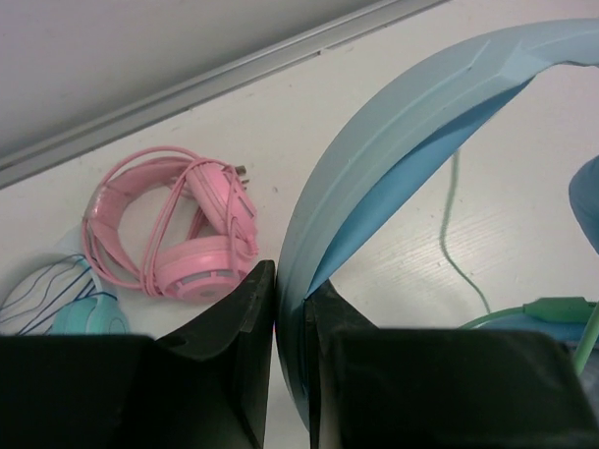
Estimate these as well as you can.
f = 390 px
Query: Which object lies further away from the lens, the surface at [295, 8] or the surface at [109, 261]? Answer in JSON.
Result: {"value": "surface at [295, 8]"}
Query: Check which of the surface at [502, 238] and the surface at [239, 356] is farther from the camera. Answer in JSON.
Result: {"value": "surface at [502, 238]"}
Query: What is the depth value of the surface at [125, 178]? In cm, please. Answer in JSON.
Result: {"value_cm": 46.2}
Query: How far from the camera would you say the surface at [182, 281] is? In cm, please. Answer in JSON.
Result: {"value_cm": 39.0}
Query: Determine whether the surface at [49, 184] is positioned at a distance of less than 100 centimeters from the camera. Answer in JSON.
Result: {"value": true}
